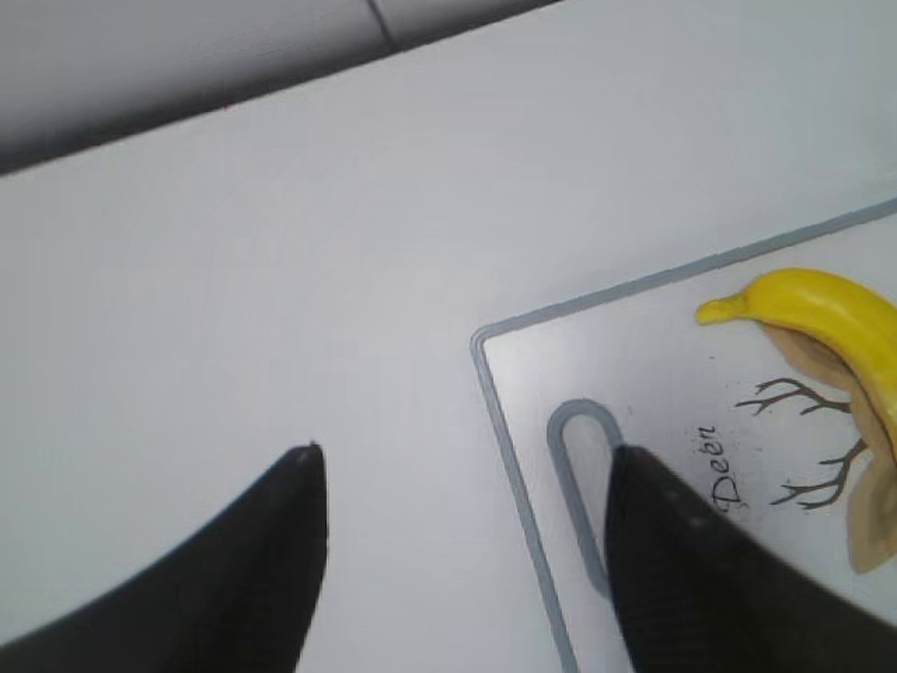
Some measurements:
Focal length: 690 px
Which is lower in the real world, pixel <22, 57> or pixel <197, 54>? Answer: pixel <197, 54>
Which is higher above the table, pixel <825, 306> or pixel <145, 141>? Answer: pixel <825, 306>
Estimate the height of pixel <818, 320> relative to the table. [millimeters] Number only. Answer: 32
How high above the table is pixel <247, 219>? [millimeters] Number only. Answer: 0
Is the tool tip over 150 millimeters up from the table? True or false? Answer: True.
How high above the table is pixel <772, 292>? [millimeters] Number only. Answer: 29
